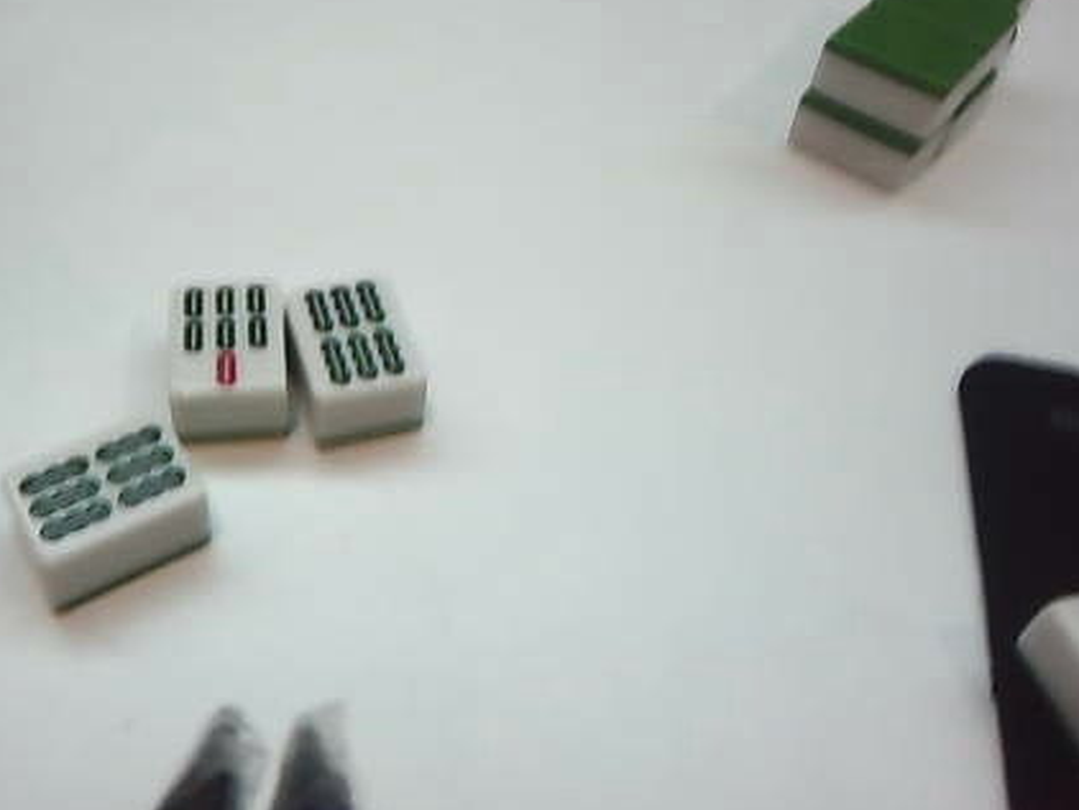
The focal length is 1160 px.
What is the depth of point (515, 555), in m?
0.310
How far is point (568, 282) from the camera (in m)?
0.386
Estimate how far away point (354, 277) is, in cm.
35.3
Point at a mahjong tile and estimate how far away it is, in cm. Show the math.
Pixel: (113, 502)
Edge pixels: (24, 544), (191, 468)
Span in pixels = √((191 - 24)² + (544 - 468)²) = 183 px
True span ≈ 4.4 cm
Distance = focal length × true span / span in pixels = 1160 × 4.4 / 183 = 27.9 cm
